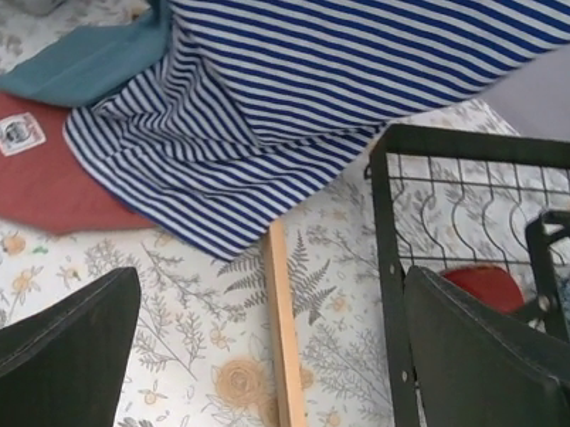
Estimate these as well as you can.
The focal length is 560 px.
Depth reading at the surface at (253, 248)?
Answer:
Roughly 547mm.
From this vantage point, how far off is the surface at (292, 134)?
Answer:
Roughly 473mm.
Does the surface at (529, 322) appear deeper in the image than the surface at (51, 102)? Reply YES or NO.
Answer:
NO.
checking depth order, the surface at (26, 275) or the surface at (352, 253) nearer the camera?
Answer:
The surface at (26, 275).
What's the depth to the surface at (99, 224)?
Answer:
Roughly 513mm.
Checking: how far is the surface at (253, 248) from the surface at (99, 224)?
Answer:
Roughly 146mm.
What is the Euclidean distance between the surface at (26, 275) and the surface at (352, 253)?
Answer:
Roughly 309mm.
